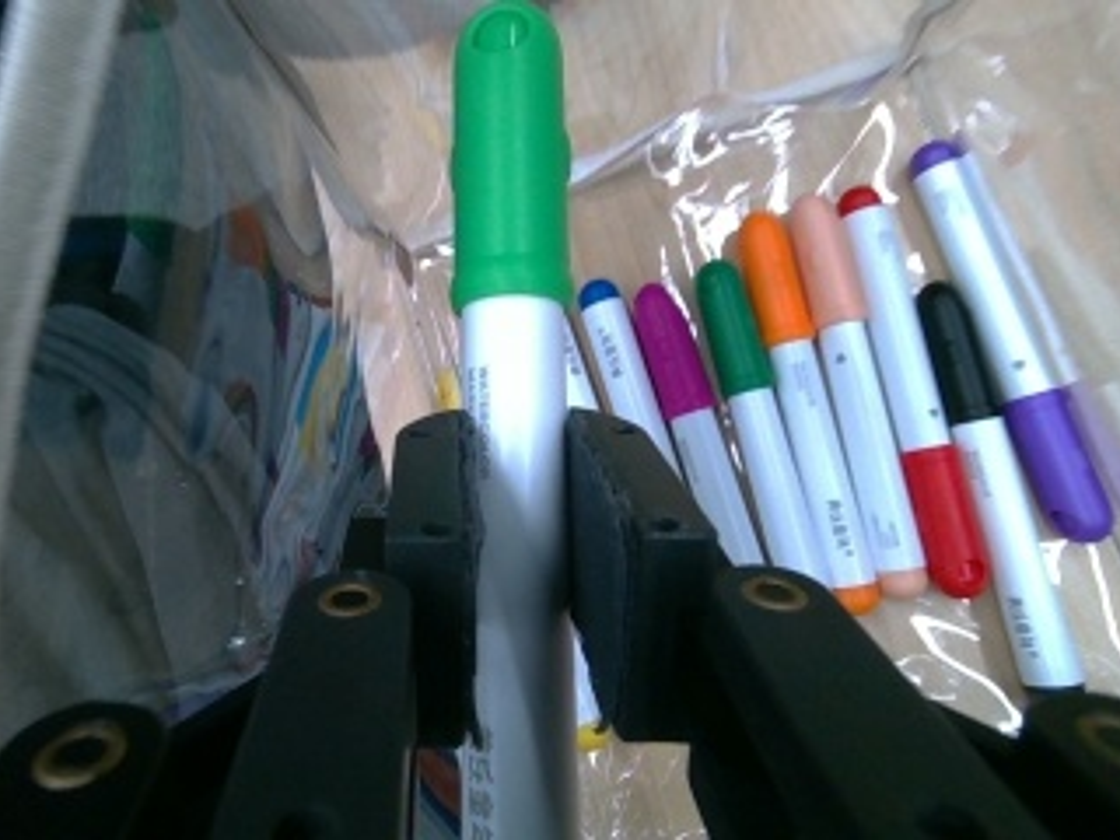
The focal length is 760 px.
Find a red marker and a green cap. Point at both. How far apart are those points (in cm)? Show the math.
Red marker: pixel (939, 484), depth ≈ 23.3 cm
Green cap: pixel (743, 362), depth ≈ 24.6 cm
Gap in the image plane ≈ 6.8 cm
Depth gap = 24.6 − 23.3 = 1.3 cm
Total distance = √(gap in the image plane² + depth gap²) = √(6.8² + 1.3²) = 6.9 cm
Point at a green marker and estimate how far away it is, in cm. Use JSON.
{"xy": [509, 145], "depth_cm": 10.8}
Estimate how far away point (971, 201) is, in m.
0.244
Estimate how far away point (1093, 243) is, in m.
0.249
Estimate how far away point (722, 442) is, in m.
0.248
